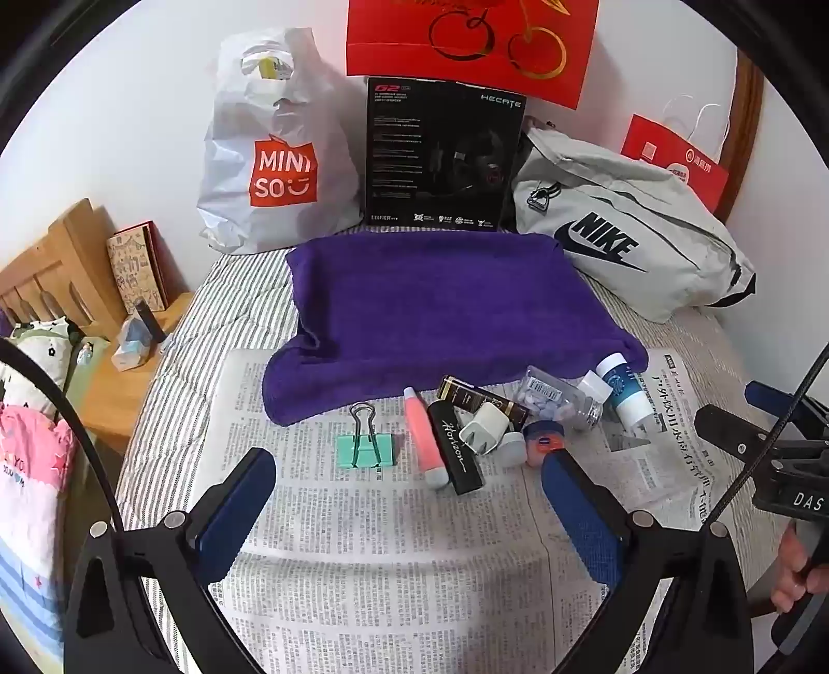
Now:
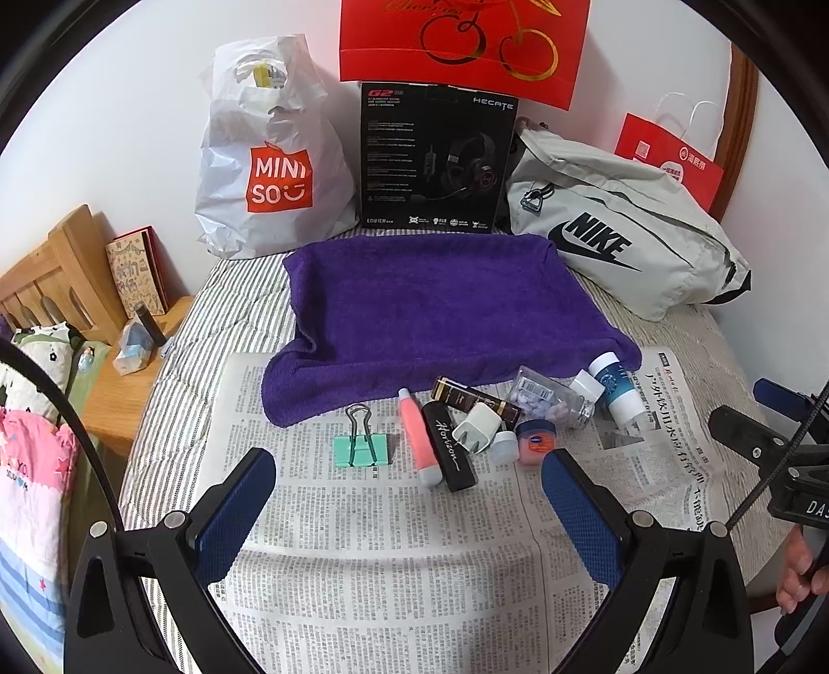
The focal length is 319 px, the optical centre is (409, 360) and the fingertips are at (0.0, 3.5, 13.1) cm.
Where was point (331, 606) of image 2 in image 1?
[332, 612]
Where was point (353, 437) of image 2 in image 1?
[357, 437]
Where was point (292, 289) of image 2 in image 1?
[295, 285]
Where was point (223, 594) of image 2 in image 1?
[221, 597]
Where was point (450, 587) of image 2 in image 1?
[456, 593]
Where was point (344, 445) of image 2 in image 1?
[348, 445]
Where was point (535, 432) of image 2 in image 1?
[543, 433]
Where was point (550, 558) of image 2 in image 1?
[558, 562]
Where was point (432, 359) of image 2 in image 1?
[439, 357]
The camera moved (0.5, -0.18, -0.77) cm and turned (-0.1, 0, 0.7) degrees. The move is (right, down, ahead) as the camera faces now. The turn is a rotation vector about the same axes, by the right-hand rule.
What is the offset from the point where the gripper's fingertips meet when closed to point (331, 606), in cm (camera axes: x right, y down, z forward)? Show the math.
In image 1: (332, 612)
Lens distortion: too large to triangulate
Depth by eye ≈ 16.1 cm
Right of the camera ≈ -5.2 cm
Down from the camera ≈ 16.5 cm
Offset = (right, down, depth) - fingertips = (-5.2, 16.5, 16.1) - (0.0, 3.5, 13.1) = (-5.2, 13.0, 3.0) cm
Would the fingertips close on that exact spot? no
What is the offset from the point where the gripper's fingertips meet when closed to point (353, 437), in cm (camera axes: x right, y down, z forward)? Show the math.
In image 1: (357, 437)
Lens distortion: small
Without the rotation = (357, 437) rotated by (0.1, 0, -0.7) degrees = (358, 437)
Parallax in x = 358 - 353 = 5 px, too small to triangulate
Depth by eye ≈ 24.5 cm
Right of the camera ≈ -4.5 cm
Down from the camera ≈ 6.1 cm
Offset = (right, down, depth) - fingertips = (-4.5, 6.1, 24.5) - (0.0, 3.5, 13.1) = (-4.5, 2.6, 11.4) cm
Would the fingertips close on that exact spot? no
